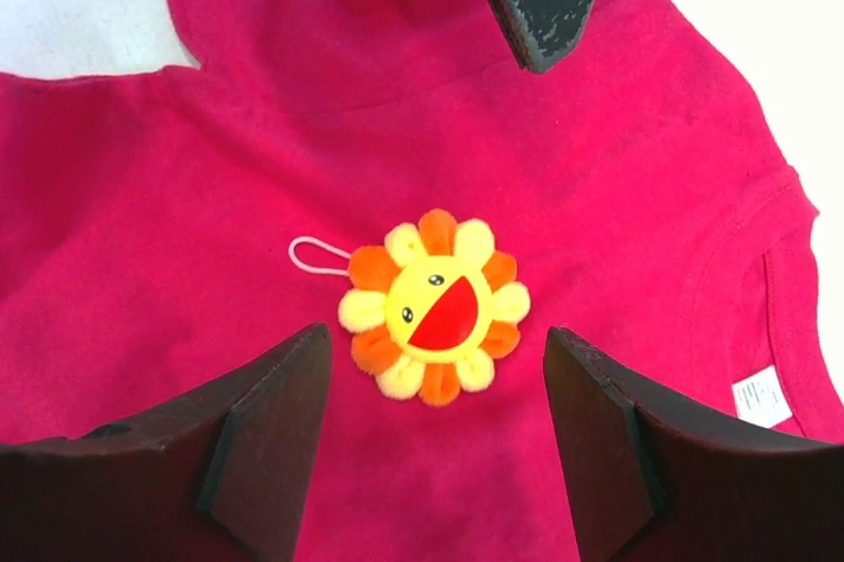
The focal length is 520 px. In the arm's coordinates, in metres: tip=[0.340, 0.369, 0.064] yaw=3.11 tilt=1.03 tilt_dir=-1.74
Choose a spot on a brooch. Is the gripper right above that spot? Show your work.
Brooch: pixel (433, 306)
Spot straight below the gripper: (415, 341)
Offset right in the image ≈ 0.006 m
Offset up in the image ≈ 0.012 m
Image right, in the arm's axes = (cos(yaw), sin(yaw)) = (cos(3.11), sin(3.11)) = (-1.000, 0.032)
Image up, in the arm's axes = (-sin(yaw), cos(yaw)) = (-0.032, -1.000)
Move = offset right × image right + offset up × image up = 0.006 × (-1.000, 0.032) + 0.012 × (-0.032, -1.000) = (-0.006, -0.012) m
New position = tip + move = (0.340, 0.369) + (-0.006, -0.012) = (0.334, 0.357) m
Length of the move = √((-0.006)² + (-0.012)²) = 0.013 m
Lined up (within 0.02 m)? 0.013 < 0.02, so yes
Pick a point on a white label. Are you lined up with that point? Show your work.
White label: pixel (759, 395)
Spot straight below the gripper: (415, 341)
Offset right in the image ≈ 0.161 m
Offset up in the image ≈ -0.025 m
Image right, in the arm's axes = (cos(yaw), sin(yaw)) = (cos(3.11), sin(3.11)) = (-1.000, 0.032)
Image up, in the arm's axes = (-sin(yaw), cos(yaw)) = (-0.032, -1.000)
Move = offset right × image right + offset up × image up = 0.161 × (-1.000, 0.032) + (-0.025) × (-0.032, -1.000) = (-0.160, 0.030) m
New position = tip + move = (0.340, 0.369) + (-0.160, 0.030) = (0.180, 0.399) m
Length of the move = √((-0.160)² + 0.030²) = 0.163 m
Lined up (within 0.02 m)? 0.163 ≥ 0.02, so no
